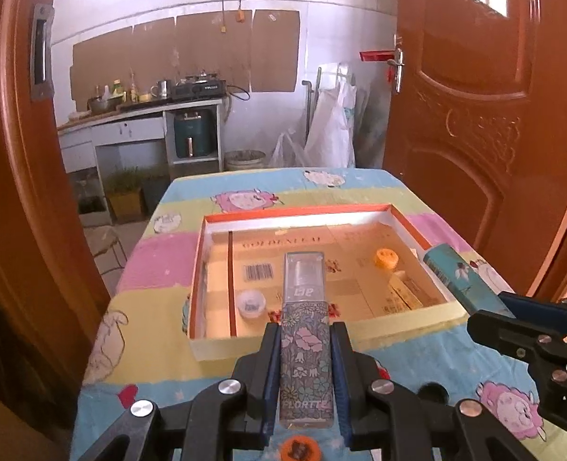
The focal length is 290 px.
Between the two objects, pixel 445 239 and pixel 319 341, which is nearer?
pixel 319 341

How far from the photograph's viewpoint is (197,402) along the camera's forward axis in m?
0.069

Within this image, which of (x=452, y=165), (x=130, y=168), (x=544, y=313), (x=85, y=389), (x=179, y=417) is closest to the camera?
(x=179, y=417)

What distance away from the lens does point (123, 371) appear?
223mm

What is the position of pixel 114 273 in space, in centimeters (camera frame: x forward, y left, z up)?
(134.0, 90.3, -20.8)

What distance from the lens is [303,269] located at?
5.21 inches

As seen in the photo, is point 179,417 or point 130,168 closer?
point 179,417

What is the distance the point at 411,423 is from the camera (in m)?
0.056

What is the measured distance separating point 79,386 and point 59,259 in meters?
0.126

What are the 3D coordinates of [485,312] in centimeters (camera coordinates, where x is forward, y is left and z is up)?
(12.0, -10.5, -4.1)

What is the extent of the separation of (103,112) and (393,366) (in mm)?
1938

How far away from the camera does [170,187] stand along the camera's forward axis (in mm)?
619

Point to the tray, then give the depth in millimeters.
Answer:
(211, 266), 357 millimeters

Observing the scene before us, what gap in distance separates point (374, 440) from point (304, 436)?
148 millimetres

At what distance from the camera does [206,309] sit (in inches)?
11.70

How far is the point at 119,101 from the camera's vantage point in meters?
1.494

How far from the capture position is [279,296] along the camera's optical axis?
1.032ft

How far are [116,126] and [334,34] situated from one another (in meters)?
1.638
